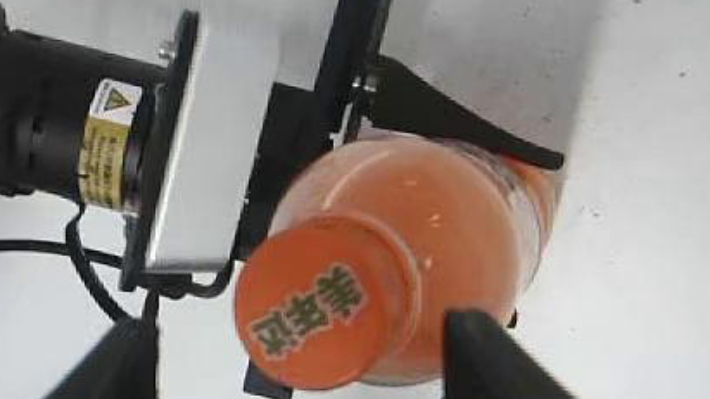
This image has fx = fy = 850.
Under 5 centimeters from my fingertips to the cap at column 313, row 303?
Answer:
Yes.
